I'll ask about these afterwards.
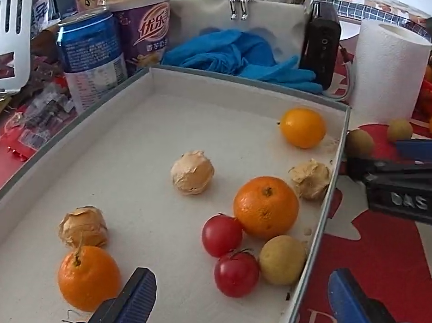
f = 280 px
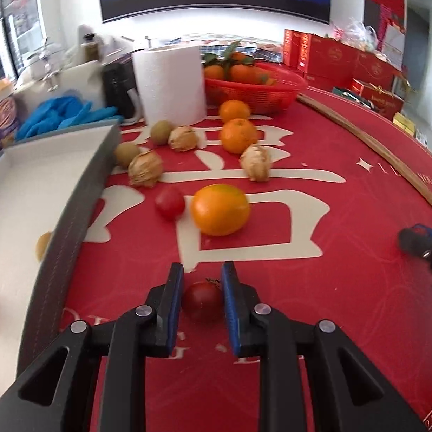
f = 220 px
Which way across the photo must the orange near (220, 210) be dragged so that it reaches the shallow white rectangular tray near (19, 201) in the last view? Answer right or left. Left
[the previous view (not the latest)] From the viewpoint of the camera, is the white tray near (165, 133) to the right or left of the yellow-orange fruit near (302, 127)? Left
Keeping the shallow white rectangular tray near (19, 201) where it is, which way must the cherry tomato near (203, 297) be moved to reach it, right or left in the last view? Left
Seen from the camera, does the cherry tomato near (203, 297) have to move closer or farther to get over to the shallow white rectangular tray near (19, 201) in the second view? Farther
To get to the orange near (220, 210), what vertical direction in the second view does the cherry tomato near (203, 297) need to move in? Up
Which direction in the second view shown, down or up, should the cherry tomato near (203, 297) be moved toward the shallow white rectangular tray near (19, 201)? Up
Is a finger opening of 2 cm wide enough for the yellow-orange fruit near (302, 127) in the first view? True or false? False
